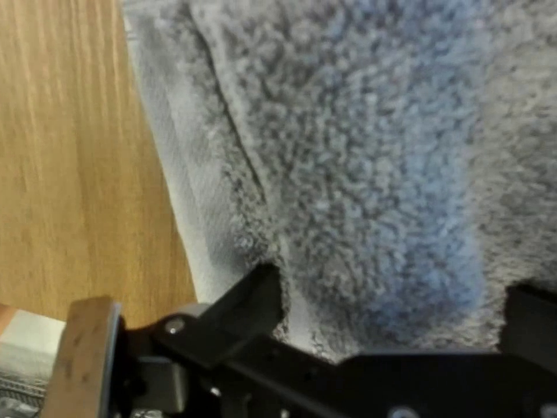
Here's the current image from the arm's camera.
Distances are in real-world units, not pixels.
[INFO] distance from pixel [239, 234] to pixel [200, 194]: 1.8 cm.
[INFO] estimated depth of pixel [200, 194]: 14.1 cm.
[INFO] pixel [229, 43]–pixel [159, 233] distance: 7.8 cm.
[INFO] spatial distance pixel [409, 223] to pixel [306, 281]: 3.9 cm.
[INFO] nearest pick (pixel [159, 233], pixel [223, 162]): Pixel [223, 162].
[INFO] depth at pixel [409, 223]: 12.2 cm.
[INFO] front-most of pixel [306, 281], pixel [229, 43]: Pixel [229, 43].
